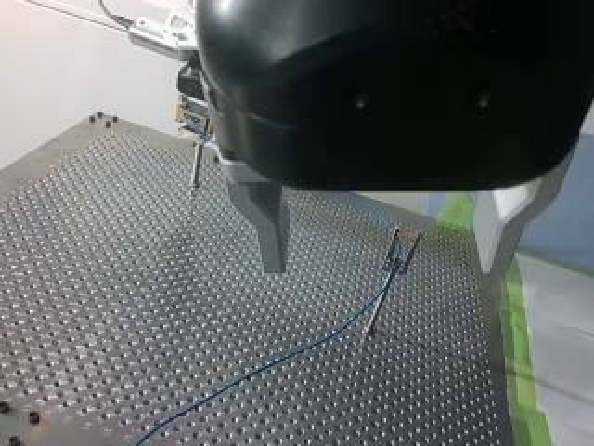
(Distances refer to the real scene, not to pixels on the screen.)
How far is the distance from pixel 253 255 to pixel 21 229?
0.31m

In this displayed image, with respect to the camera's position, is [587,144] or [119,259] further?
[587,144]

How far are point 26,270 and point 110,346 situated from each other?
0.16 meters

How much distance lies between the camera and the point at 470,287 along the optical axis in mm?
918

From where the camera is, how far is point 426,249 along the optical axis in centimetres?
98.8

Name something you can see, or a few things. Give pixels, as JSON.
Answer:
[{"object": "clipped metal post", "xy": [385, 294]}]

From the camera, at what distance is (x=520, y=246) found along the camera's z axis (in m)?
1.16

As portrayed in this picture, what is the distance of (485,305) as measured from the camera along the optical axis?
882mm

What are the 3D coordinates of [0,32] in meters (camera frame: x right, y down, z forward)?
(-0.788, -0.508, 1.593)

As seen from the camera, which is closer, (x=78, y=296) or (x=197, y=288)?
(x=78, y=296)

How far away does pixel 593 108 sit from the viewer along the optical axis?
1519mm

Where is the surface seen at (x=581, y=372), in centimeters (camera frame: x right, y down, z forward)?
(42.0, 22.0, 80.0)

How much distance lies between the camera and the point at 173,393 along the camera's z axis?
1.997 ft

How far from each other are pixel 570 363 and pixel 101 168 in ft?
2.64

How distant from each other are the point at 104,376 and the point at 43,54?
125.7 cm

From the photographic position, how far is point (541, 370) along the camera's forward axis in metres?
0.78

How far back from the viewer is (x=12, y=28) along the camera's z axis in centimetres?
158.1

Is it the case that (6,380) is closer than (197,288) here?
Yes
